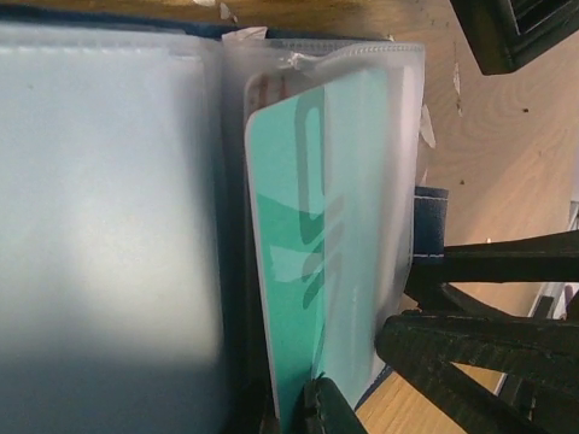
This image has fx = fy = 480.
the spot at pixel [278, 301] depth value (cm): 7.7
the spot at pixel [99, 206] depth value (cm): 6.6
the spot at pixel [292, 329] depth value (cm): 8.2
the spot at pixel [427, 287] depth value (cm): 15.3
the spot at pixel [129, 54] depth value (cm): 6.7
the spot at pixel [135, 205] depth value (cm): 7.0
